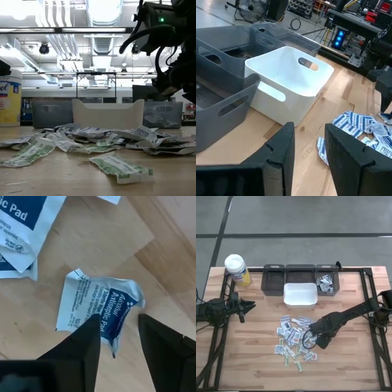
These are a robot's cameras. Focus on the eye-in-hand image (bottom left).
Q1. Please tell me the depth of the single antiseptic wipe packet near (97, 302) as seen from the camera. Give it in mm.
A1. Estimated at 104 mm.

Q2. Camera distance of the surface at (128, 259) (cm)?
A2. Roughly 9.1 cm from the viewpoint.

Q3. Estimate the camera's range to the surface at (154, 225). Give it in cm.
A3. About 8.2 cm from the camera.

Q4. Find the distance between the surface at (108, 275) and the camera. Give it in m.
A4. Estimated at 0.096 m.

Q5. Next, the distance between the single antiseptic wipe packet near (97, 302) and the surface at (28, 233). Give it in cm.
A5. Roughly 5.0 cm in a straight line.

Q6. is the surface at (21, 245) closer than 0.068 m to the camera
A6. No

